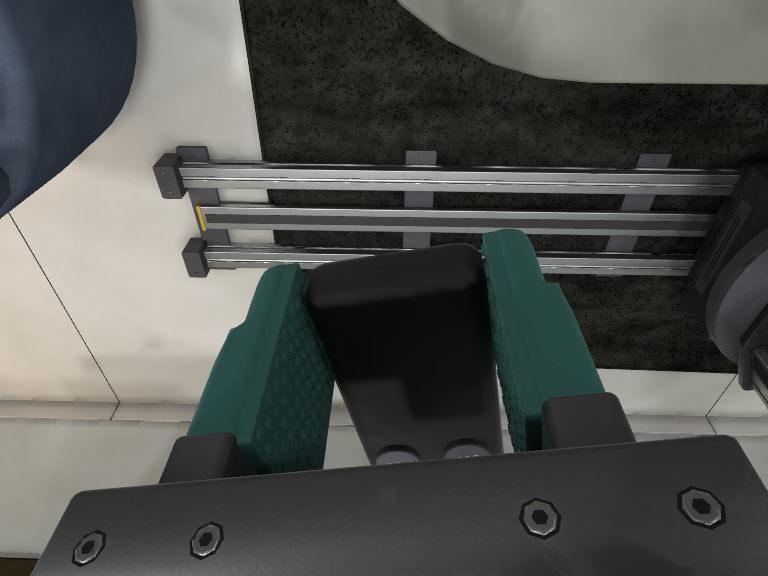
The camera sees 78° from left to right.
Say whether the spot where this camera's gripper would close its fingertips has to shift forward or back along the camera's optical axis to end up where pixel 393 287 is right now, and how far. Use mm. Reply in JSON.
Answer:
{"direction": "back", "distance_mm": 20}

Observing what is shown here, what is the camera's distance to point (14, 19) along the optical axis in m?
0.501

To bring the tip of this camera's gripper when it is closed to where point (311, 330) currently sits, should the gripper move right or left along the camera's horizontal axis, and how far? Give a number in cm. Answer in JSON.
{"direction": "left", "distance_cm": 2.3}

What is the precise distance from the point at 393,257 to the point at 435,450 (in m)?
0.069

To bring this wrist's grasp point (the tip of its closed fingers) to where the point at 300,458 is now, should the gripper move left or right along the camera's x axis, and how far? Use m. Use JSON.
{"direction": "left", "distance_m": 0.023}

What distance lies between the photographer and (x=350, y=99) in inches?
33.84

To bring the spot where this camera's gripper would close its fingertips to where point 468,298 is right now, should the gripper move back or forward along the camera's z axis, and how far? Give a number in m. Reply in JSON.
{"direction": "back", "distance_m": 0.020}

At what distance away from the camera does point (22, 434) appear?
4.614 feet

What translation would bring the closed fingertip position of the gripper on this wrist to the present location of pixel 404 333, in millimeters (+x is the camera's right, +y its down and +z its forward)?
(0, 7, -12)

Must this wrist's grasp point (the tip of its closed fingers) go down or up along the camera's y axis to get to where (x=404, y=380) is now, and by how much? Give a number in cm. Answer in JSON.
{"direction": "down", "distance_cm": 2.1}

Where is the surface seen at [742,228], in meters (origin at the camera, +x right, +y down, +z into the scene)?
(0.653, -0.108, 0.869)

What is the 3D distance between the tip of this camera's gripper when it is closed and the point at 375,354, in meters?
0.017

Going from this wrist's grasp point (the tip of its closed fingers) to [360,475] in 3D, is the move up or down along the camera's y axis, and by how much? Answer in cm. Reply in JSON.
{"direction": "down", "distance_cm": 2.2}

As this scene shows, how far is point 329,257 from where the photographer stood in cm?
104.9

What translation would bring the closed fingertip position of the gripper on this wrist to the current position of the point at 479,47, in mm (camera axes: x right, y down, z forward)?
(64, -178, 215)

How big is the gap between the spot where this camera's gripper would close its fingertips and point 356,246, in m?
0.941

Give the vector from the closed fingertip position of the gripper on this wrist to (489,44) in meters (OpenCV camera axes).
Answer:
(0.071, -0.180, 0.214)

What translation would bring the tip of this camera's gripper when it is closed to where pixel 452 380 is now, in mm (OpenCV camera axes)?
(14, 21, -2)

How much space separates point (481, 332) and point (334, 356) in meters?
0.039
